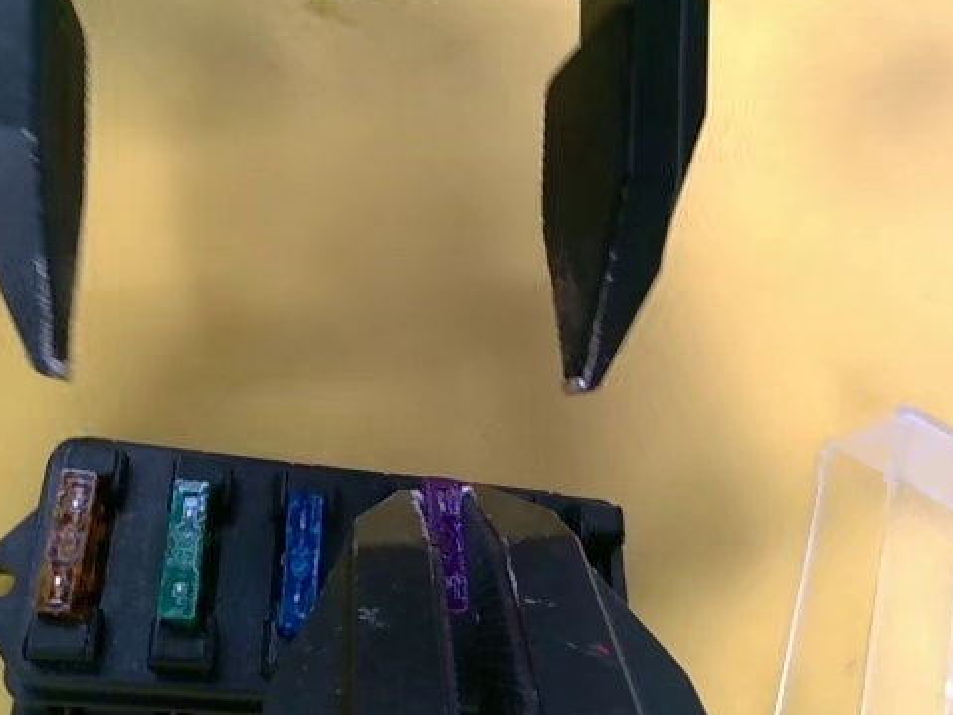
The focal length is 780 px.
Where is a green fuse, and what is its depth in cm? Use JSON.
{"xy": [190, 494], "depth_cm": 11.7}
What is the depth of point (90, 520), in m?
0.111
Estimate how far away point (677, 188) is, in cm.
10.7
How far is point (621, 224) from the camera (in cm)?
10.7
